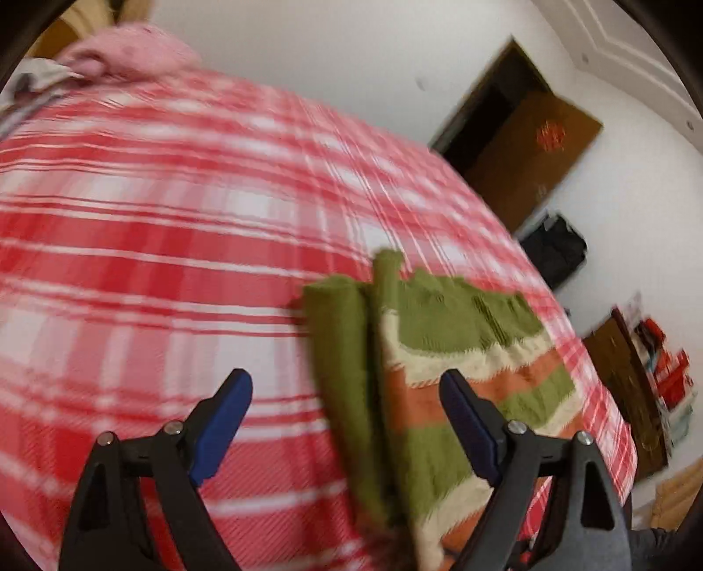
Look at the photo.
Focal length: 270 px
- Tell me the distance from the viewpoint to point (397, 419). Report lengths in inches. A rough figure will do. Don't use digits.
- five inches
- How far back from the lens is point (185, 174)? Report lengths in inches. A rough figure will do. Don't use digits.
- nine inches
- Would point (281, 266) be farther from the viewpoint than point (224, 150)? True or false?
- false
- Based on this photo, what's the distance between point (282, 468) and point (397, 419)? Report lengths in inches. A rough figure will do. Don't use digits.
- three inches
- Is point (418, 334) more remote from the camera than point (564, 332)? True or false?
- false
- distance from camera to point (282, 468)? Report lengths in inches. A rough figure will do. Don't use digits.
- five inches
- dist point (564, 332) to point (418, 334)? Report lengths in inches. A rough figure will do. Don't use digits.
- twenty-five inches
